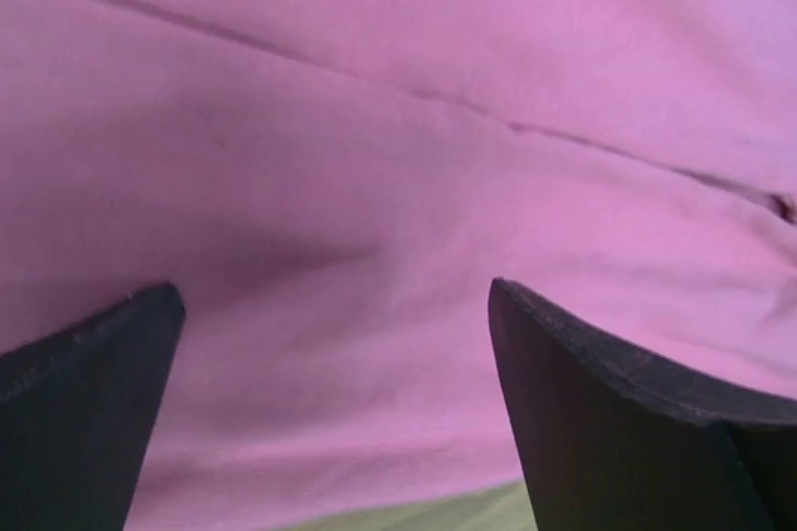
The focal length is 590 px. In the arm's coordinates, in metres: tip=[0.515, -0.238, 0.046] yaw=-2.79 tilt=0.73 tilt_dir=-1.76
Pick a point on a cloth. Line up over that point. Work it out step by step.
Cloth: at (329, 96)
Going straight down, the gripper lands at: (305, 270)
Error right in the picture ≈ 0.008 m
Error up in the picture ≈ 0.047 m
Picture right, in the arm's axes = (cos(yaw), sin(yaw)) = (cos(-2.79), sin(-2.79)) = (-0.939, -0.344)
Picture up, in the arm's axes = (-sin(yaw), cos(yaw)) = (0.344, -0.939)
Move = error right · picture right + error up · picture up = 0.008 · (-0.939, -0.344) + 0.047 · (0.344, -0.939) = (0.009, -0.047) m
Target = tip + move = (0.515, -0.238) + (0.009, -0.047) = (0.524, -0.285) m
Length of the move = √(0.009² + (-0.047)²) = 0.048 m
Lined up before the move (within 0.02 m)? 0.048 ≥ 0.02, so no
